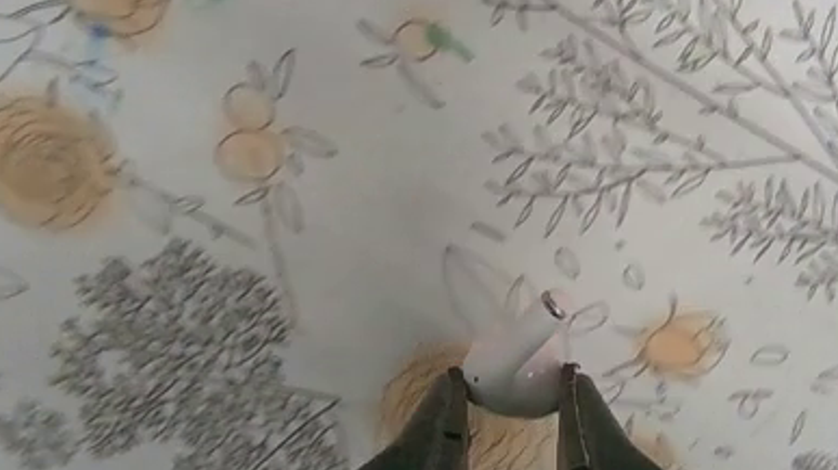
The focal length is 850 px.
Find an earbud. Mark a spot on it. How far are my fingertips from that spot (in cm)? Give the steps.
Where the fingertips would meet: at (516, 392), depth ~ 14.9 cm
Earbud: at (512, 369), depth ~ 15.2 cm
Ahead = object depth - fingertip depth = 15.2 - 14.9 = 0.3 cm
Right of the fingertips ~ -0.1 cm
Down from the fingertips ~ -0.4 cm
Straight-line distance = sqrt(ahead**2 + right**2 + down**2) = sqrt(0.3**2 + (-0.1)**2 + (-0.4)**2) = 0.5 cm
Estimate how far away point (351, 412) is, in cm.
19.9
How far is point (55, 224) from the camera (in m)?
0.178
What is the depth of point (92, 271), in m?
0.182
